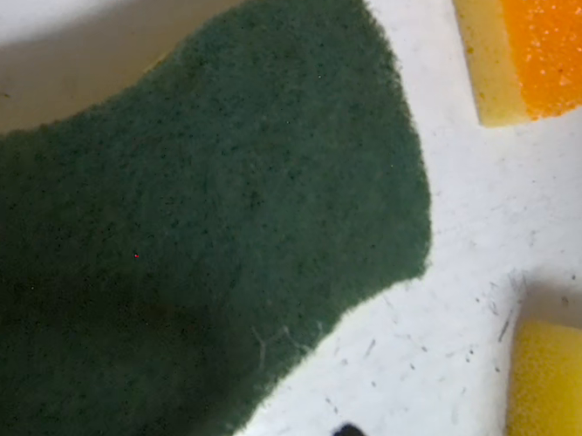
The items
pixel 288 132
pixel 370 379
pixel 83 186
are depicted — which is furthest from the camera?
pixel 370 379

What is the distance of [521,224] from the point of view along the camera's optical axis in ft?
0.712

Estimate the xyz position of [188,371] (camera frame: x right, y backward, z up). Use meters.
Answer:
(-0.020, -0.114, -0.026)

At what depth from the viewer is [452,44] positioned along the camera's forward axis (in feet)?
0.635

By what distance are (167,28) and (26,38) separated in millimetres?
34

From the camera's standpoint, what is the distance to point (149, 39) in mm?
127

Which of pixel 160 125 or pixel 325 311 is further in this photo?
pixel 325 311

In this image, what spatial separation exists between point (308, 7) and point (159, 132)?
45mm

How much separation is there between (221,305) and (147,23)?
0.060 m

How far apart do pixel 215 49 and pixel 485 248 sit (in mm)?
122

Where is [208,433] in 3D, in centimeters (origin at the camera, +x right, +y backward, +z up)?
(-1.7, -11.7, -3.7)

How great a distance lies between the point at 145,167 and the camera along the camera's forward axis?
0.108m

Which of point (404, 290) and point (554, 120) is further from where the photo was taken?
point (554, 120)

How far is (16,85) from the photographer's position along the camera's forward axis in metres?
0.108

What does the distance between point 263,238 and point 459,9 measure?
112mm

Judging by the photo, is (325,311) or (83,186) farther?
(325,311)

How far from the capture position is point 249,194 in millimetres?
119

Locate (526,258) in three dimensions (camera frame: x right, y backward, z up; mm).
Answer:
(72, -219, -10)

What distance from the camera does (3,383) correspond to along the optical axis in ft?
0.312

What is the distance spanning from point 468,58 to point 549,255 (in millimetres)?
70

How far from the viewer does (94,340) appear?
0.104 m

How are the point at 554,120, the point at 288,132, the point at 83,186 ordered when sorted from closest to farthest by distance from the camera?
the point at 83,186, the point at 288,132, the point at 554,120

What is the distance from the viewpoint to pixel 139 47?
125mm
